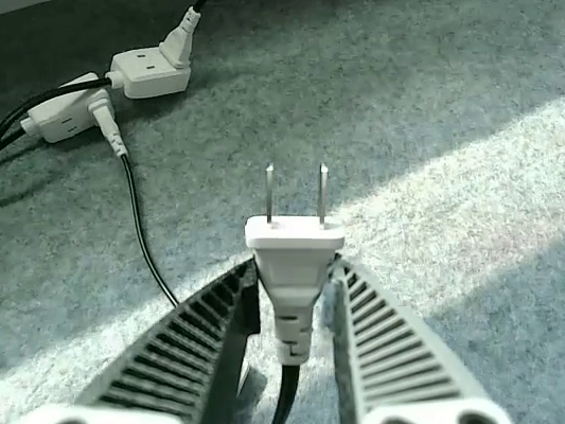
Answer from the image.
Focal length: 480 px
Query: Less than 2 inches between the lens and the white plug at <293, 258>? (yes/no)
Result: No.
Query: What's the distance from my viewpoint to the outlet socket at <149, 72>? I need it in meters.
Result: Its depth is about 0.33 meters.
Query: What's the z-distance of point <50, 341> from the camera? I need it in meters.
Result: Roughly 0.27 meters.
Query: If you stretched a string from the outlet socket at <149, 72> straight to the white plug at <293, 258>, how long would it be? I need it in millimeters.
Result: Around 250 millimeters, point to point.
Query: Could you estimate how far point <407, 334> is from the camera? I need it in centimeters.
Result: I'd estimate 9 centimeters.
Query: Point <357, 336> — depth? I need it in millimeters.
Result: The depth is 95 millimeters.
